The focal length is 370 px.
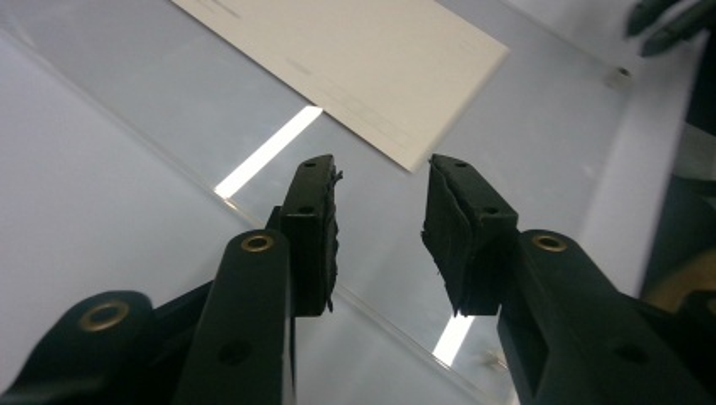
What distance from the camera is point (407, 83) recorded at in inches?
8.41

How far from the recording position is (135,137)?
159mm

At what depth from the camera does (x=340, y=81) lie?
20.1cm

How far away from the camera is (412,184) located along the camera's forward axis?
182mm

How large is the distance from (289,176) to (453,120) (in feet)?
0.331

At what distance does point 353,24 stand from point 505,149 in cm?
11.9

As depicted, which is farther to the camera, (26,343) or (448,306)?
(448,306)

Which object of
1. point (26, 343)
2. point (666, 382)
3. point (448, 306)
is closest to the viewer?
point (666, 382)

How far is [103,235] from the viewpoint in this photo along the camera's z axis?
0.138 m

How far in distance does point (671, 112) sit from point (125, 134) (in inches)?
13.79

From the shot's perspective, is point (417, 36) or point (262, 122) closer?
point (262, 122)

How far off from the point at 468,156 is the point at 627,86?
16.7 centimetres

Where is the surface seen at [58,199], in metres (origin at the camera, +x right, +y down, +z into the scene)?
(-0.116, -0.001, 0.140)

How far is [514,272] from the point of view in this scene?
7.7 centimetres

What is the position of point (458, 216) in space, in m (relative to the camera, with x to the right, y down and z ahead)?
(0.024, 0.003, 0.086)

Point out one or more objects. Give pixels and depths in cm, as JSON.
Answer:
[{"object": "sheet", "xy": [526, 142], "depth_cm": 21.5}]

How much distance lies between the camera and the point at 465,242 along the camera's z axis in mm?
82

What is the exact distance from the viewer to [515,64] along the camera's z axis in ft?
0.811
